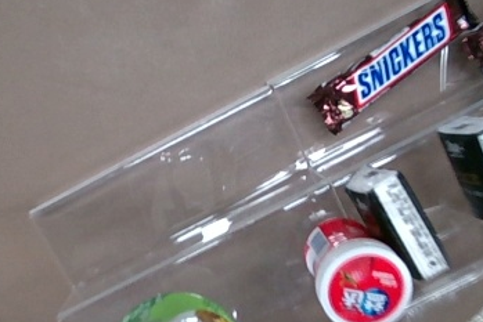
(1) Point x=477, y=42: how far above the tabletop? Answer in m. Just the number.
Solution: 0.038
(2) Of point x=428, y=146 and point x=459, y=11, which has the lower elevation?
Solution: point x=428, y=146
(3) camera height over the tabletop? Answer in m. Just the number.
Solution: 0.476
